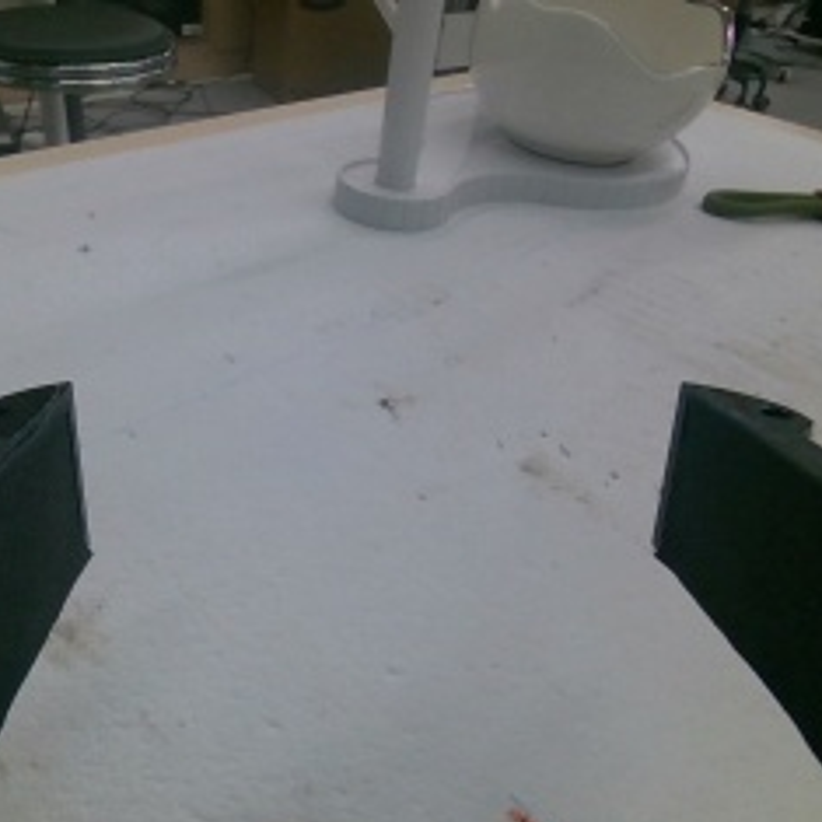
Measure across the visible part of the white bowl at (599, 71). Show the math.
Physical span ≈ 12.0 cm
Opposite edges: (477, 82), (718, 82)
Span in the image = 718 - 477 = 241 px
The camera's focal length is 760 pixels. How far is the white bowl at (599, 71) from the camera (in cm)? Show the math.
Depth = focal length × physical span / span in the image = 760 × 12.0 / 241 = 37.8 cm
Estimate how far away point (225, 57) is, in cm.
266.5
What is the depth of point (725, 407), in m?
0.09
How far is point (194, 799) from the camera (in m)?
0.15
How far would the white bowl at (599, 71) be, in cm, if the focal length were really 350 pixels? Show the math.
Depth = focal length × physical span / span in the image = 350 × 12.0 / 241 = 17.4 cm
